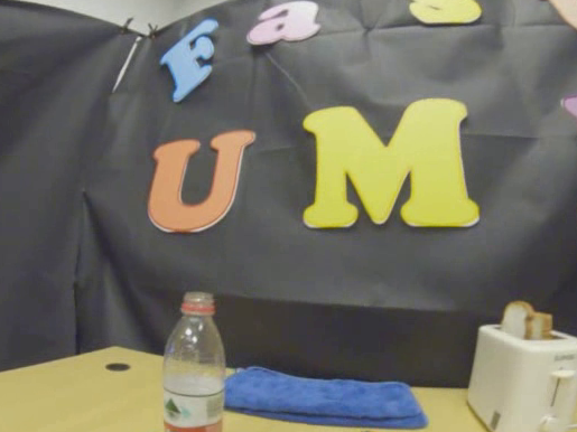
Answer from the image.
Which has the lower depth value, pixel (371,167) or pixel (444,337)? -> pixel (444,337)
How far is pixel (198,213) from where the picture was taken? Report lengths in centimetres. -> 89.2
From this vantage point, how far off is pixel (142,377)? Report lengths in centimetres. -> 64.9
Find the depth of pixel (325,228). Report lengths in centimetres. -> 75.9
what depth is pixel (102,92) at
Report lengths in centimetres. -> 110.4
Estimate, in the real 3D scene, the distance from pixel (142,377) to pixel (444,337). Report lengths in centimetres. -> 61.5
